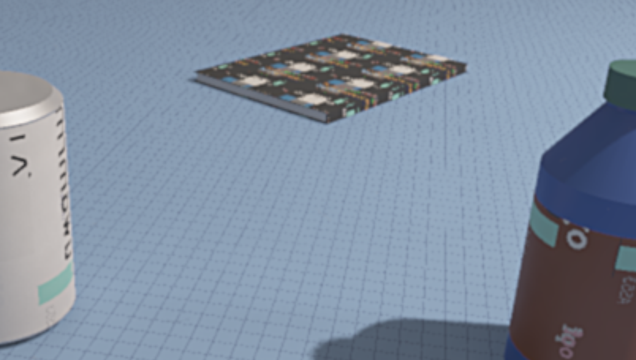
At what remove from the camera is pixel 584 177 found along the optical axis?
0.333 meters

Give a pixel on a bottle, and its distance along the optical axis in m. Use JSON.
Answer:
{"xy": [611, 248], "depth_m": 0.332}

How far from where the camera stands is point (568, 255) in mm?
342

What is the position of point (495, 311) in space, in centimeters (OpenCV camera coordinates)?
(9.0, 6.7, 43.4)

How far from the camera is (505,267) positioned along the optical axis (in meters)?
0.478

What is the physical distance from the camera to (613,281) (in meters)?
0.336

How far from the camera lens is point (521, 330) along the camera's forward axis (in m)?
0.374

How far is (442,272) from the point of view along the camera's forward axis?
1.536 feet

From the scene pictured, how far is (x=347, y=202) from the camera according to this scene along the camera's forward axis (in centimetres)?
54.3

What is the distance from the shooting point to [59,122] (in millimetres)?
364
